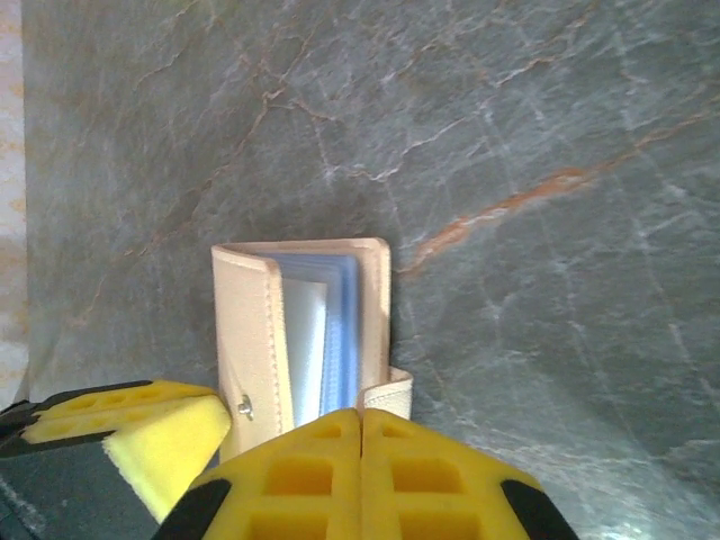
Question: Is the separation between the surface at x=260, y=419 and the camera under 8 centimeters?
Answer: No.

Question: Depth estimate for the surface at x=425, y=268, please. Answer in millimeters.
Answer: Approx. 135 millimeters.

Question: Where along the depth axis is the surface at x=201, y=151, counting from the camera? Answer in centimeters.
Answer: Approx. 22.4 centimeters.

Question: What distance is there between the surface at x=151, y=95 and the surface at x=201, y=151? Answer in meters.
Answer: Approx. 0.074 meters.

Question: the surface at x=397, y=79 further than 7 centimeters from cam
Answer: Yes.

